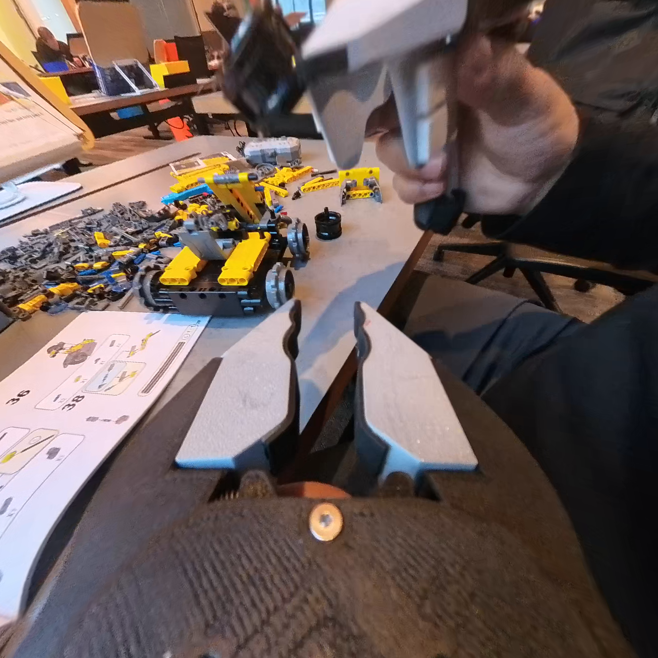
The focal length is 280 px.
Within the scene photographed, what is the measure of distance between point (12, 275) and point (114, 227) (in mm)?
112

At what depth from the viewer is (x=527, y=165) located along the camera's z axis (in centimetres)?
17.6

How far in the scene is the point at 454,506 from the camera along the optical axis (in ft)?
0.181

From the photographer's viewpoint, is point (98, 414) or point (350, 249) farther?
point (350, 249)

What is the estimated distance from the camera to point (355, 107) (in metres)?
0.144

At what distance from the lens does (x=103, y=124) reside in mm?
1463

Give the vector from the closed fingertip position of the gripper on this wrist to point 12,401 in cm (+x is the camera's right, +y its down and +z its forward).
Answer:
(-21.0, 6.3, 3.2)

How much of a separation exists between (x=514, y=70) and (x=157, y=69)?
2.475 meters

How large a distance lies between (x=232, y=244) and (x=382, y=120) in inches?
5.61

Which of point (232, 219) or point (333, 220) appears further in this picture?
point (333, 220)

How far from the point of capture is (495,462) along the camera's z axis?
6.3 cm

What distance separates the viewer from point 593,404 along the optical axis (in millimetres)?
140

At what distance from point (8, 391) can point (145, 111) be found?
213.8cm

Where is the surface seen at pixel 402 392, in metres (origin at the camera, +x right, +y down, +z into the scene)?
(0.021, 0.019, 0.081)

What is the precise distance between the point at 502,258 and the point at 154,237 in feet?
3.923

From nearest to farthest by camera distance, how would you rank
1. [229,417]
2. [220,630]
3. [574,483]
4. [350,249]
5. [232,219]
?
1. [220,630]
2. [229,417]
3. [574,483]
4. [232,219]
5. [350,249]

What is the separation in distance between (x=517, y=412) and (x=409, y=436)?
0.155 metres

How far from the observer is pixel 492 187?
0.634ft

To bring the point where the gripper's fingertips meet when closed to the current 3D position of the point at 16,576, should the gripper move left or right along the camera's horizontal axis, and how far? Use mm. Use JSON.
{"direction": "left", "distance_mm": 129}

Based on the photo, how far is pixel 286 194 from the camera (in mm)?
416

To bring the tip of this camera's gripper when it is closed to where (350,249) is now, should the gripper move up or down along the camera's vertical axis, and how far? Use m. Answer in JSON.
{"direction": "up", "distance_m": 0.071}

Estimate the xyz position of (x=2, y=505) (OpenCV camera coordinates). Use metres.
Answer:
(-0.154, 0.083, 0.130)

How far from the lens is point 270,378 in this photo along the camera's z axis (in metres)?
0.085

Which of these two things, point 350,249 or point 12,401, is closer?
point 12,401

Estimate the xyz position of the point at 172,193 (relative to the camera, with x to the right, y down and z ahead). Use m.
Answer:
(-0.251, -0.218, 0.444)

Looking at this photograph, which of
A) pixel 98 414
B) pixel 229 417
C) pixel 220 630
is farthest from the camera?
pixel 98 414

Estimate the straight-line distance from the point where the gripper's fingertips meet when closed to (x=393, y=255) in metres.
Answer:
0.159
